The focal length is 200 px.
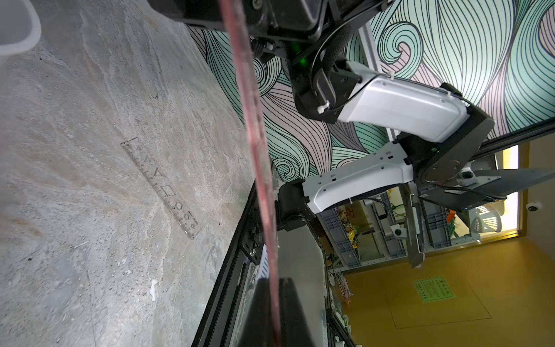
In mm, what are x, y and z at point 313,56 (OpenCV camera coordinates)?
(37, -115, 210)

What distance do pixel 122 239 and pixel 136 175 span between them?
81mm

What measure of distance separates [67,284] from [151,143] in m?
0.190

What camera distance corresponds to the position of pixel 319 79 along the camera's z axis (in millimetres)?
218

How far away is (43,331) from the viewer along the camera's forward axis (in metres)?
0.151

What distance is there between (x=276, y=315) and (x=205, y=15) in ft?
0.567

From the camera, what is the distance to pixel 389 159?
364 millimetres

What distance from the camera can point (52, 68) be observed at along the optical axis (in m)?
0.222

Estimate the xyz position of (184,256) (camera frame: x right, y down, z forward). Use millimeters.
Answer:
(-137, 115, 286)

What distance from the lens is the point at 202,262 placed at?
312mm

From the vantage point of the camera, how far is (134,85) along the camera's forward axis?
314 mm

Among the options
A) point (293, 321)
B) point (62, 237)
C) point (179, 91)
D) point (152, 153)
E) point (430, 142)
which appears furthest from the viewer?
point (179, 91)

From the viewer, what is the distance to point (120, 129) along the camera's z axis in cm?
26.7

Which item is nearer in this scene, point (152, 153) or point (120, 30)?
point (152, 153)

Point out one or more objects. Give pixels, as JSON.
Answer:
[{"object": "clear ruler", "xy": [163, 188]}]

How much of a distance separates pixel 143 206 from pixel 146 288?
93 millimetres

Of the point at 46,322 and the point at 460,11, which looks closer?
the point at 46,322

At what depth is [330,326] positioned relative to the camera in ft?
2.297
